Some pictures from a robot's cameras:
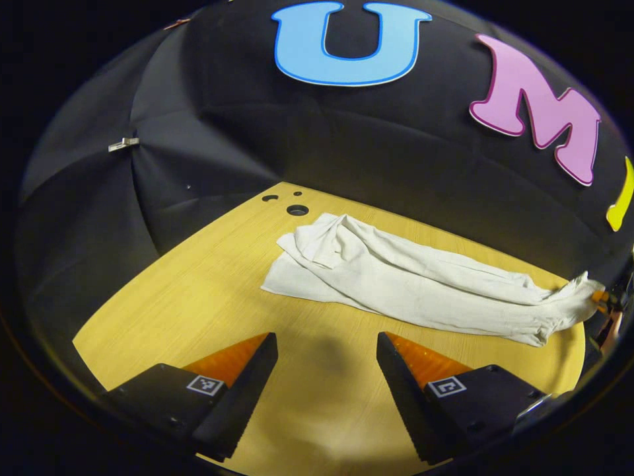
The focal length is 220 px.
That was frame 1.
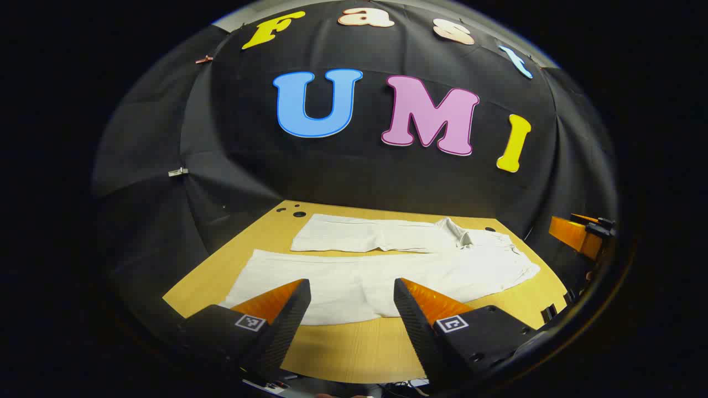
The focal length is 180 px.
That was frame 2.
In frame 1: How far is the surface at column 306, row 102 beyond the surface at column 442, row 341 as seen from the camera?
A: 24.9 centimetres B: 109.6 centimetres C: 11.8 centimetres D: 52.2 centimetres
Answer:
C
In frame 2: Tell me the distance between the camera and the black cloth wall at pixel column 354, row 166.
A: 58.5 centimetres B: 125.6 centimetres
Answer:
A
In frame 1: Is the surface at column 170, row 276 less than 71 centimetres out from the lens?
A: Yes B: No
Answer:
A
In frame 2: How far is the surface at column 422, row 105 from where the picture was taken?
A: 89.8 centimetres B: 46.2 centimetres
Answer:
B
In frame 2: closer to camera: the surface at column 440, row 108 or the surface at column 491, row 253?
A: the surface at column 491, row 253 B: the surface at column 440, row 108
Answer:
A
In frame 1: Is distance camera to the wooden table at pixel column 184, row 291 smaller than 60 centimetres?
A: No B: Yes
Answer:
B
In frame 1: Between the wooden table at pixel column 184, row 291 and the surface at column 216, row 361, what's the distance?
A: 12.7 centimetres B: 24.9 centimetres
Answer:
B
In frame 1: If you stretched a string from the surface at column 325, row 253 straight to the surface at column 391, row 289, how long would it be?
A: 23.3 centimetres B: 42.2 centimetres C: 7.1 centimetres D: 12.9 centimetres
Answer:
D
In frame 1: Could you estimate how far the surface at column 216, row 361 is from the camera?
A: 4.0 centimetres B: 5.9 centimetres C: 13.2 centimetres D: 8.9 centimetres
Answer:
D
